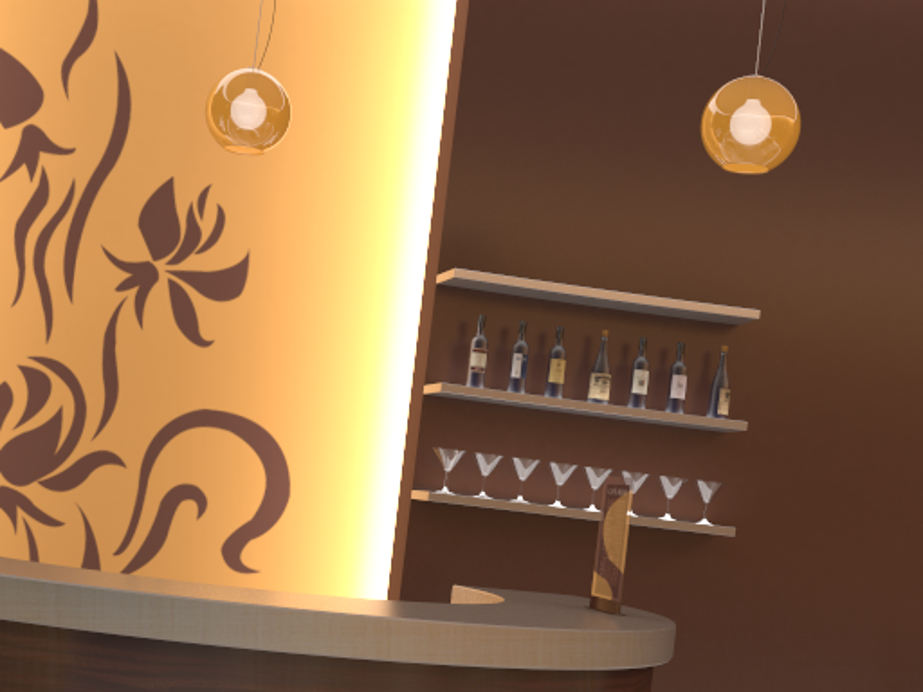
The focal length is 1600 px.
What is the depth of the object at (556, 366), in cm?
636.9
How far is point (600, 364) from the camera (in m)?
6.361
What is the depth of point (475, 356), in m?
6.264
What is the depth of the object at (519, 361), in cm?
633.8
